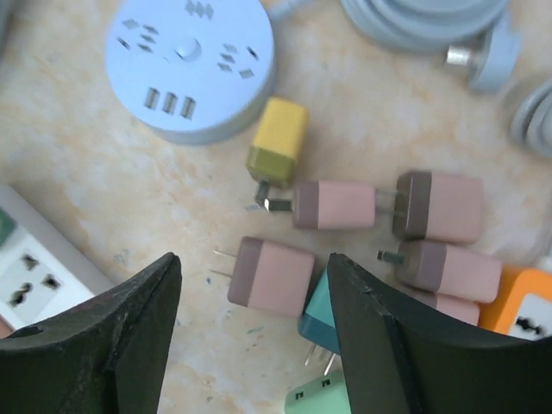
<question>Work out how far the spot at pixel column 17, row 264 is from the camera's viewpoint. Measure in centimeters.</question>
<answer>around 22.1 centimeters</answer>
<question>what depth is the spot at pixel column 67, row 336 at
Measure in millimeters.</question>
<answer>around 67 millimeters</answer>
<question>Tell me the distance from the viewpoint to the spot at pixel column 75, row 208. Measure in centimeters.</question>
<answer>around 25.4 centimeters</answer>
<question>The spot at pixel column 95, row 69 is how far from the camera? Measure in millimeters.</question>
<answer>around 263 millimeters</answer>
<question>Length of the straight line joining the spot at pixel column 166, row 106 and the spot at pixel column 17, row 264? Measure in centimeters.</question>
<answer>around 13.3 centimeters</answer>
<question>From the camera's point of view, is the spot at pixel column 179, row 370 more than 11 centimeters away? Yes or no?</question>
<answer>yes</answer>
